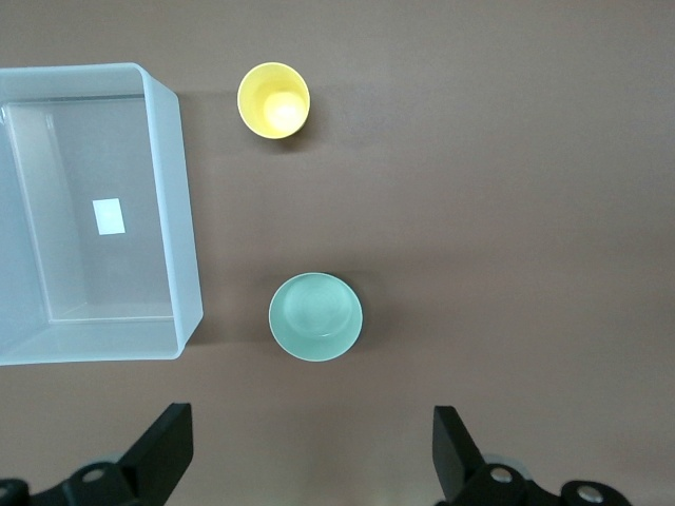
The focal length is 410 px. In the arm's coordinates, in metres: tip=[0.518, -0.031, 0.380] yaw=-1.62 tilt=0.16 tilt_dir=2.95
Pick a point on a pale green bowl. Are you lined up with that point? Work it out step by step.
Pale green bowl: pixel (314, 310)
Where the gripper would land: (339, 233)
Gap right in the image ≈ -0.036 m
Gap up in the image ≈ -0.108 m
Image right, in the arm's axes = (cos(yaw), sin(yaw)) = (cos(-1.62), sin(-1.62)) = (-0.049, -0.999)
Image up, in the arm's axes = (-sin(yaw), cos(yaw)) = (0.999, -0.049)
Move = gap right × image right + gap up × image up = -0.036 × (-0.049, -0.999) + (-0.108) × (0.999, -0.049) = (-0.106, 0.041) m
New position = tip + move = (0.518, -0.031) + (-0.106, 0.041) = (0.412, 0.010) m
Length of the move = √((-0.106)² + 0.041²) = 0.114 m
Lined up (within 0.02 m)? 0.114 ≥ 0.02, so no
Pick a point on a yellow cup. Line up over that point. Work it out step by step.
Yellow cup: pixel (272, 97)
Where the gripper would land: (339, 233)
Gap right in the image ≈ -0.077 m
Gap up in the image ≈ 0.172 m
Image right, in the arm's axes = (cos(yaw), sin(yaw)) = (cos(-1.62), sin(-1.62)) = (-0.049, -0.999)
Image up, in the arm's axes = (-sin(yaw), cos(yaw)) = (0.999, -0.049)
Move = gap right × image right + gap up × image up = -0.077 × (-0.049, -0.999) + 0.172 × (0.999, -0.049) = (0.176, 0.068) m
New position = tip + move = (0.518, -0.031) + (0.176, 0.068) = (0.694, 0.037) m
Length of the move = √(0.176² + 0.068²) = 0.189 m
Lined up before moving (within 0.02 m)? 0.189 ≥ 0.02, so no
